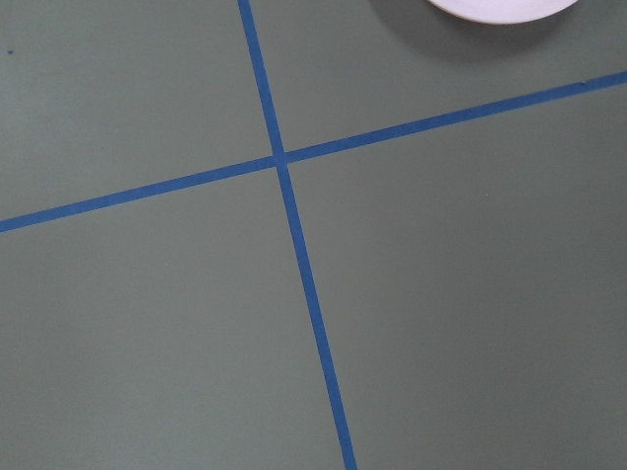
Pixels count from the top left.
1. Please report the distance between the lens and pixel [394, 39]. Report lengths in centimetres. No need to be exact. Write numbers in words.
forty centimetres
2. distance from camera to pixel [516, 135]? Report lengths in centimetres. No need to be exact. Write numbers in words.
forty centimetres
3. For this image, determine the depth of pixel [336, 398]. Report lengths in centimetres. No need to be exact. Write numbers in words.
forty centimetres
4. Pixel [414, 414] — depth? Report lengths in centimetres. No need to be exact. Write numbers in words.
forty centimetres
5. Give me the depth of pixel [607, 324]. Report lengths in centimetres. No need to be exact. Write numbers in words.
thirty-nine centimetres
